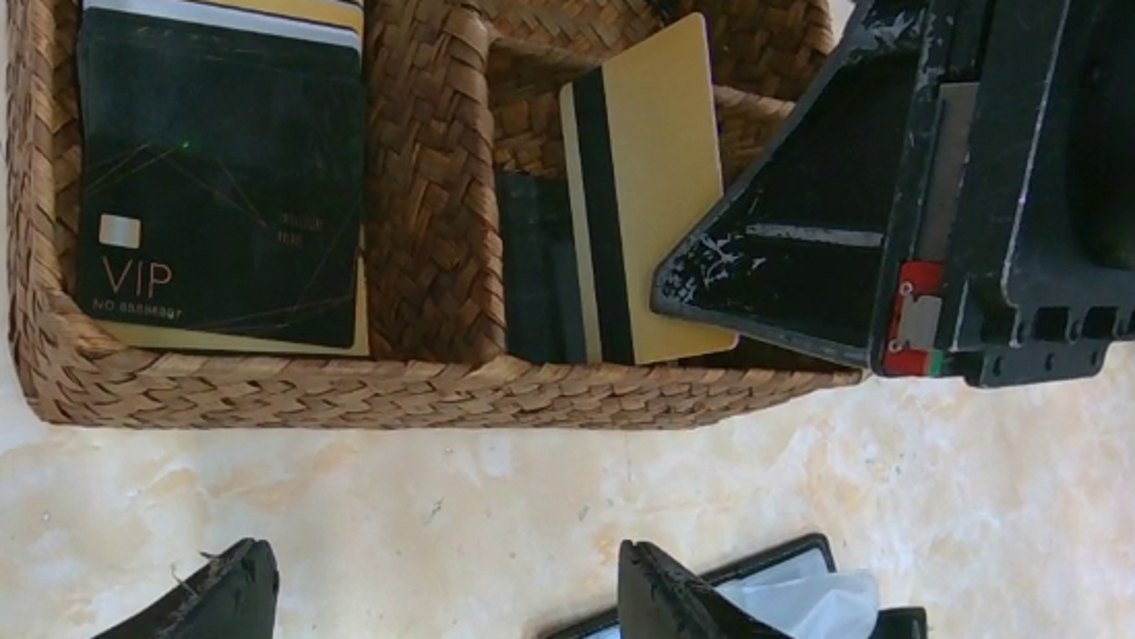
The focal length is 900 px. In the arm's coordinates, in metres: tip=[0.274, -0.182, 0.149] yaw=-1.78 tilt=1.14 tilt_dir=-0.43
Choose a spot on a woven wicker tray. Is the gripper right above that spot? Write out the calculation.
Woven wicker tray: at (486, 29)
Where the gripper would land: (243, 602)
Offset right in the picture ~ 0.037 m
Offset up in the picture ~ 0.149 m
Picture right, in the arm's axes = (cos(yaw), sin(yaw)) = (cos(-1.78), sin(-1.78)) = (-0.208, -0.978)
Picture up, in the arm's axes = (-sin(yaw), cos(yaw)) = (0.978, -0.208)
Move = offset right * picture right + offset up * picture up = 0.037 * (-0.208, -0.978) + 0.149 * (0.978, -0.208) = (0.138, -0.067) m
New position = tip + move = (0.274, -0.182) + (0.138, -0.067) = (0.412, -0.249) m
Length of the move = sqrt(0.138**2 + (-0.067)**2) = 0.153 m
Lined up (within 0.02 m)? 0.153 >= 0.02, so no
